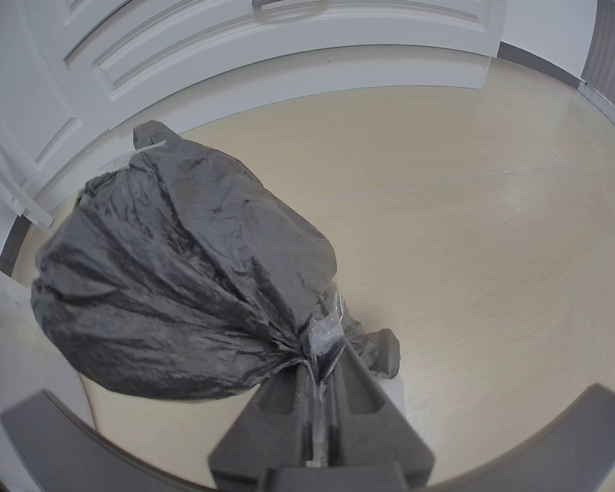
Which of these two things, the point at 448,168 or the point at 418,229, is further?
the point at 448,168

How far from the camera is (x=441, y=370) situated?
104 mm

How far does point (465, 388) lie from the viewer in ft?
0.31

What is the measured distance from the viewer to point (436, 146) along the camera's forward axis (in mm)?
201

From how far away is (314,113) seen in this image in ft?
0.89

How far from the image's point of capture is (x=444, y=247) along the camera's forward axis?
14.3cm

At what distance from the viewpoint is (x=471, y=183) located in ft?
0.55

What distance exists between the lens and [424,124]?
22.6cm

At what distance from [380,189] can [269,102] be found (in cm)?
28.2

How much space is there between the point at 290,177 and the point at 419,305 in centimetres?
17.1

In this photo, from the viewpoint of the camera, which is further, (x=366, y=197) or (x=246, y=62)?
(x=246, y=62)

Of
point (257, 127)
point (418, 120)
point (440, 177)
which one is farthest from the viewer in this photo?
point (257, 127)

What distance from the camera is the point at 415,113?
242 millimetres

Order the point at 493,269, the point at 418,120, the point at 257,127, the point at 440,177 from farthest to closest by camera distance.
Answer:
the point at 257,127 > the point at 418,120 > the point at 440,177 > the point at 493,269

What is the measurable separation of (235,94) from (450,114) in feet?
1.20

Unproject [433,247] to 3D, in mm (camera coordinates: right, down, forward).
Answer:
(102, 2, 145)

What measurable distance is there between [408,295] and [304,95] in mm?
361

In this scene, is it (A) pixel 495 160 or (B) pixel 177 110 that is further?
(B) pixel 177 110

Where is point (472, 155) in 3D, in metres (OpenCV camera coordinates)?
(0.204, -0.110, 0.187)

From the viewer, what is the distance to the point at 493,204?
15.2cm

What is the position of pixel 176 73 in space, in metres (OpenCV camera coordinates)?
(-0.219, -0.276, 0.223)

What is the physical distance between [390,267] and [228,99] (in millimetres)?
375

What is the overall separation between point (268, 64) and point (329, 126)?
0.16 m
